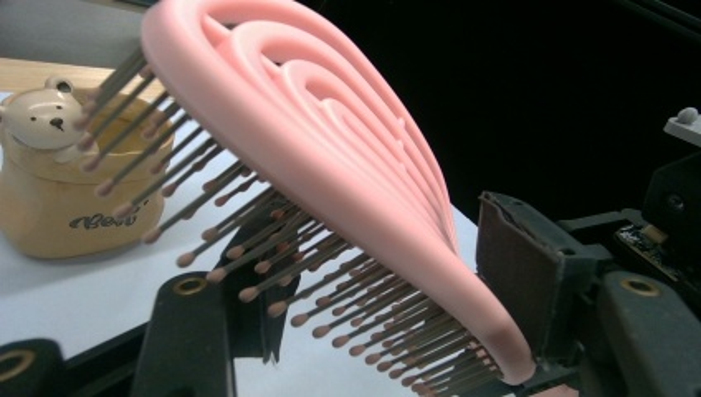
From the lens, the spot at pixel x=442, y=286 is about 63 millimeters away.
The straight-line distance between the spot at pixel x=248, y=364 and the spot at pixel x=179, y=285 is 166 millimeters.
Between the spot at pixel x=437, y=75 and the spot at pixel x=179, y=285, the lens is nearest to the spot at pixel x=179, y=285.
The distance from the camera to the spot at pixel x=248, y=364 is 210 millimeters.
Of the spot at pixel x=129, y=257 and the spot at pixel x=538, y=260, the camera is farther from the spot at pixel x=129, y=257.
